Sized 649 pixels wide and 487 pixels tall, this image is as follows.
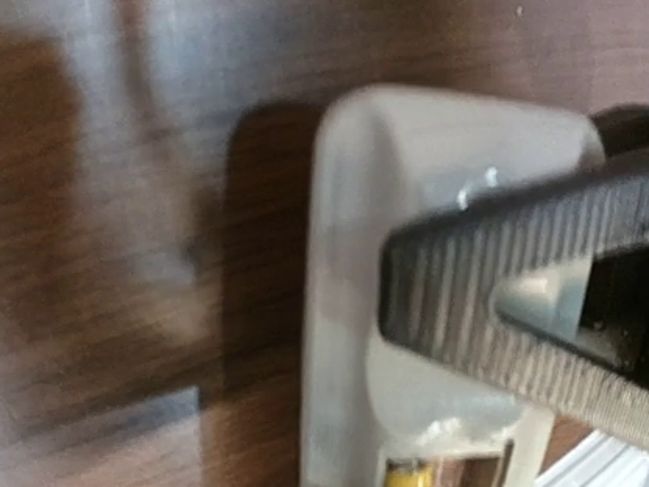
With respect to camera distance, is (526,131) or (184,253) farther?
(184,253)

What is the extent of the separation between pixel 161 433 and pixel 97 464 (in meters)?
0.02

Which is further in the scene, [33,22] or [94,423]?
[94,423]

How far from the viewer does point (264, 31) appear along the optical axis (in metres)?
0.10

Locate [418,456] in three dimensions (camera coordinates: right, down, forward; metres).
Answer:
(0.015, 0.036, 0.082)

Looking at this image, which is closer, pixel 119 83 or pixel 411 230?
pixel 411 230

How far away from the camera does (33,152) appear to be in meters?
0.08

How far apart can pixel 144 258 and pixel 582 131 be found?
8.2 cm

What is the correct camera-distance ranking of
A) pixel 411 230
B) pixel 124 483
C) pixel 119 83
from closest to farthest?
pixel 411 230
pixel 119 83
pixel 124 483

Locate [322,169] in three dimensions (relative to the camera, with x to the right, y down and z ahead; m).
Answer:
(0.000, -0.011, 0.077)

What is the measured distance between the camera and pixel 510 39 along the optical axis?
0.13 m

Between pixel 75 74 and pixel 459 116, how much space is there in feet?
0.21

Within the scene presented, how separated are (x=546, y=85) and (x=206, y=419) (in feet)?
0.42

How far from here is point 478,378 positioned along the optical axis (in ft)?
0.22

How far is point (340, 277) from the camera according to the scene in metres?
0.08

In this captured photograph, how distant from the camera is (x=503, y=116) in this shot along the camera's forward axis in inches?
2.86

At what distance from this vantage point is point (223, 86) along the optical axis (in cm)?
9.7

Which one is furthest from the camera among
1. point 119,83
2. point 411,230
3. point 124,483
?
point 124,483

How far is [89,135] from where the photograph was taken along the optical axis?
0.09 meters

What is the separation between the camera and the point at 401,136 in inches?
2.75

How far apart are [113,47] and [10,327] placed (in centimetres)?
5.6

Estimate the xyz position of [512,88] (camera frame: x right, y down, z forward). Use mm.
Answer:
(50, -43, 132)
